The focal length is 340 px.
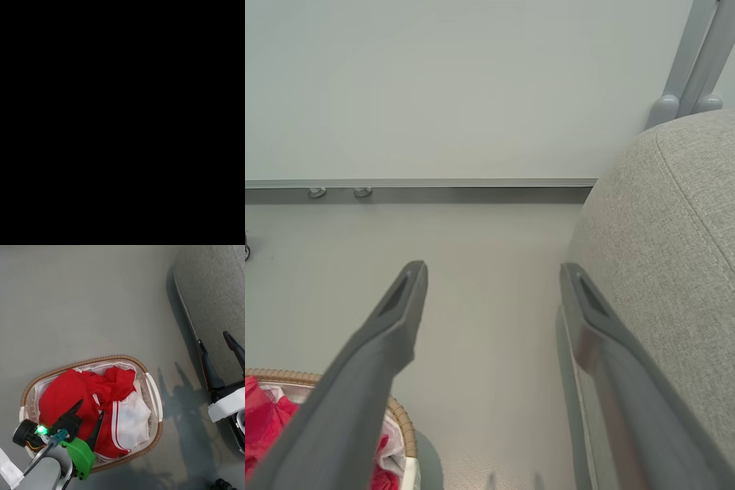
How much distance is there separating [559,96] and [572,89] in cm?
2.0

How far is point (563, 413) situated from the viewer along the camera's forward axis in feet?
1.42

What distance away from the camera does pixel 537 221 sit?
66.8 cm

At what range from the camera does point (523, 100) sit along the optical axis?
1.726 feet

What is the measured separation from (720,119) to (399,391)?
1.535 feet

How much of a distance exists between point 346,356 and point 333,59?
54.1 centimetres

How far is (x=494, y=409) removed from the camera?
439 millimetres

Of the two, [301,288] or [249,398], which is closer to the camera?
[249,398]

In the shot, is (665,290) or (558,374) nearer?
(665,290)

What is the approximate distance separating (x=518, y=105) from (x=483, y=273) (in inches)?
11.19

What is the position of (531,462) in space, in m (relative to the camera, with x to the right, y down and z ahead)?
(0.050, 0.261, 0.397)

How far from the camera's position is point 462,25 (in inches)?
17.65

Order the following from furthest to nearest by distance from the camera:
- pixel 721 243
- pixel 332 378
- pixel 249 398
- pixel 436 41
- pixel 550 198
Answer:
pixel 550 198, pixel 436 41, pixel 249 398, pixel 721 243, pixel 332 378

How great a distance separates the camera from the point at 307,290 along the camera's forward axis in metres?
0.56

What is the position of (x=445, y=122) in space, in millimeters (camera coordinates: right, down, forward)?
(-75, -204, 555)

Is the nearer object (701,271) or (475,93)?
(701,271)

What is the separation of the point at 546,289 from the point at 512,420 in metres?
0.21

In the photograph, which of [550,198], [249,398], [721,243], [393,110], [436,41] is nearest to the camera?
[721,243]

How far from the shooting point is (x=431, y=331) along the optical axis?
20.12 inches

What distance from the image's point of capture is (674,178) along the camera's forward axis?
0.24 metres

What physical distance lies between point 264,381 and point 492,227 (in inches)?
17.47

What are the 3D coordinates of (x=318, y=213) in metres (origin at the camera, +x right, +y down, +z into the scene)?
(-0.364, -0.067, 0.696)

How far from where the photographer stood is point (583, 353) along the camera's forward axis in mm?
87
